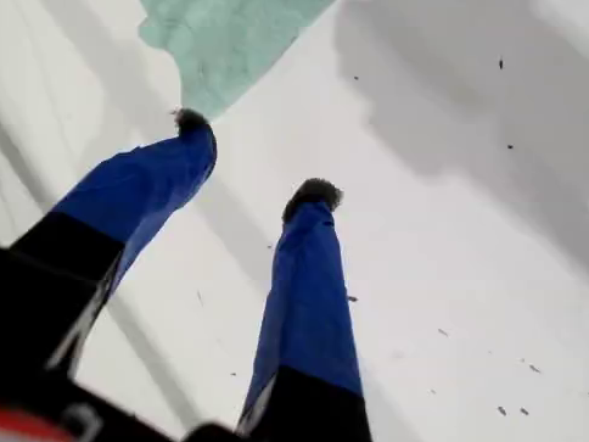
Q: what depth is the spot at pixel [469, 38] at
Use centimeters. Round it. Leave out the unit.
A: 19
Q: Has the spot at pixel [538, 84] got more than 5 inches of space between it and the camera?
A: yes
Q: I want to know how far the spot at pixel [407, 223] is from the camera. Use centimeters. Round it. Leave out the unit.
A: 23
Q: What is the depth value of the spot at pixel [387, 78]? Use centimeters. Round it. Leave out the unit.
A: 21
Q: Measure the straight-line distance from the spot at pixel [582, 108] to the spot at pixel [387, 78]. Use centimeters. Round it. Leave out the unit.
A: 6
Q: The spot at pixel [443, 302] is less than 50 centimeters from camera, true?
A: yes
